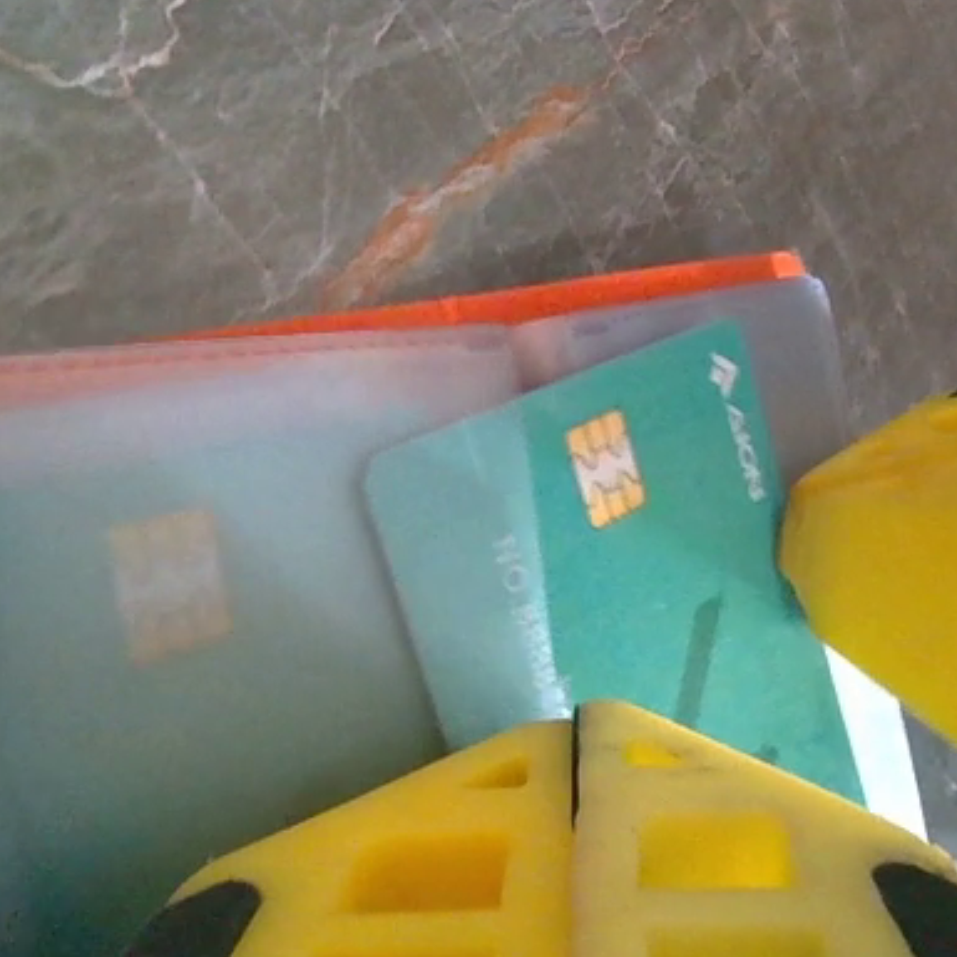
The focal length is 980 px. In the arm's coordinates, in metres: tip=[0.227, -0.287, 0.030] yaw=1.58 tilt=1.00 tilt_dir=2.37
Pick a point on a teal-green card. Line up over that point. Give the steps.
Teal-green card: pixel (617, 520)
Spot straight below the gripper: (460, 738)
Offset right in the image ~ 0.007 m
Offset up in the image ~ 0.023 m
Image right, in the arm's axes = (cos(yaw), sin(yaw)) = (cos(1.58), sin(1.58)) = (-0.009, 1.000)
Image up, in the arm's axes = (-sin(yaw), cos(yaw)) = (-1.000, -0.009)
Move = offset right * image right + offset up * image up = 0.007 * (-0.009, 1.000) + 0.023 * (-1.000, -0.009) = (-0.023, 0.007) m
Goal = tip + move = (0.227, -0.287) + (-0.023, 0.007) = (0.204, -0.280) m
Distance to move = sqrt((-0.023)**2 + 0.007**2) = 0.024 m
Lined up before moving (within 0.02 m)? 0.024 >= 0.02, so no
